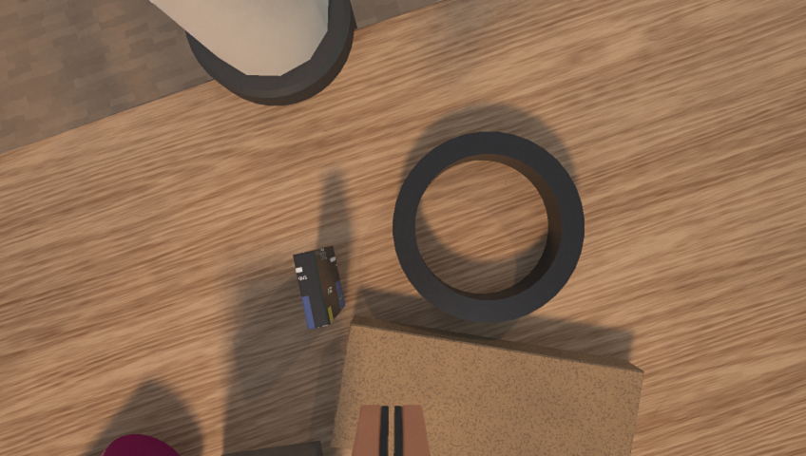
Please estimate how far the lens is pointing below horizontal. 89°
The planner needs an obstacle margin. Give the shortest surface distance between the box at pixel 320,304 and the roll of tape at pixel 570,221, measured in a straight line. 3.5 centimetres
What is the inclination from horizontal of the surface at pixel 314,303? 0°
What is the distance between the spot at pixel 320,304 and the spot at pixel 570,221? 13.3 centimetres
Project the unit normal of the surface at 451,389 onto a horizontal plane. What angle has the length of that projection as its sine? 0°
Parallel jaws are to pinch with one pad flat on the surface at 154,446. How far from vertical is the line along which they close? 90°
